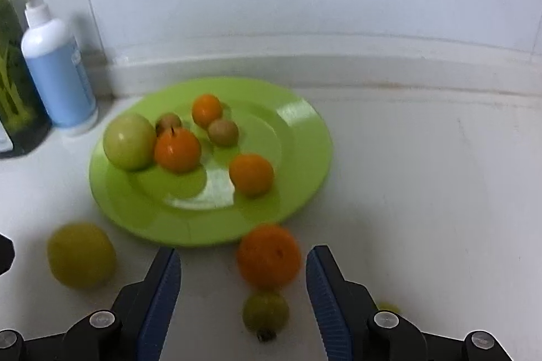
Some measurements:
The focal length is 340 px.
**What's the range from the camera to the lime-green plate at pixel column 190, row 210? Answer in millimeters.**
267

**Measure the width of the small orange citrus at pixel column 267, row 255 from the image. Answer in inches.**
1.5

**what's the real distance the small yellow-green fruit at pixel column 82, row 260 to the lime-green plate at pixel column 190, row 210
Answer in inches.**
3.8

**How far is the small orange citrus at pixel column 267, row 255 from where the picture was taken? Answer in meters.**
0.200

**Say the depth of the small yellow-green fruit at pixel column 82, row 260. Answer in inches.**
7.9

